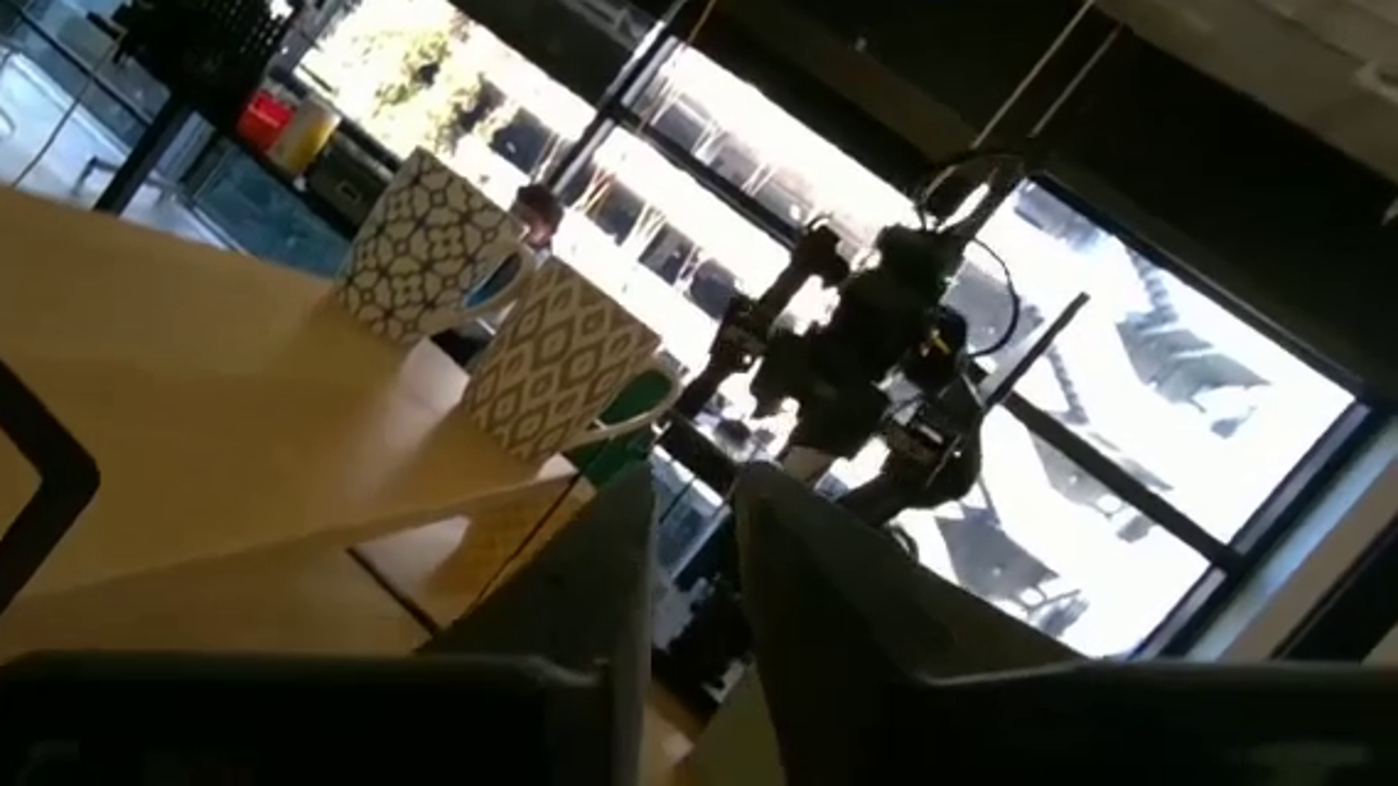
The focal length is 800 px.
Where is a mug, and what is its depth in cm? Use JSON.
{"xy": [441, 234], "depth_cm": 48.1}
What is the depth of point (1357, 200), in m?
2.68
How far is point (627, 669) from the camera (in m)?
0.06
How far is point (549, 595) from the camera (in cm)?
6.7
